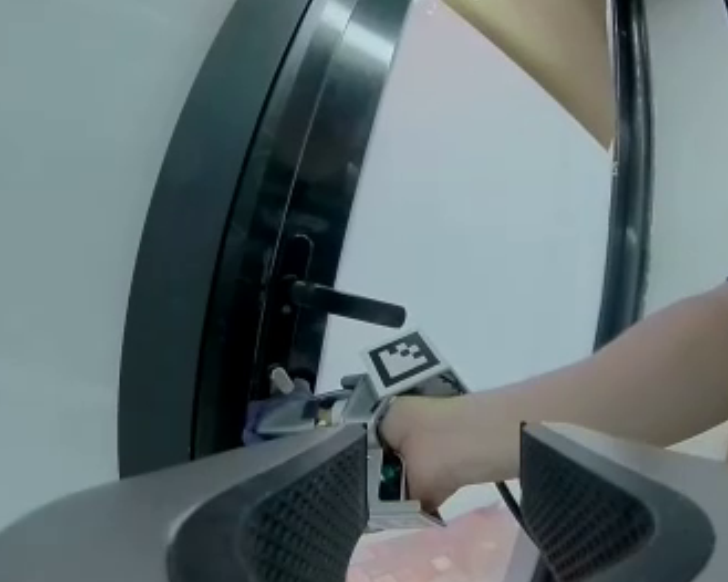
<question>Point to a handle, then give the depth in centimetres.</question>
<answer>(348, 308), 32 centimeters</answer>
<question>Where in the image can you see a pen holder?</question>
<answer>Not visible</answer>
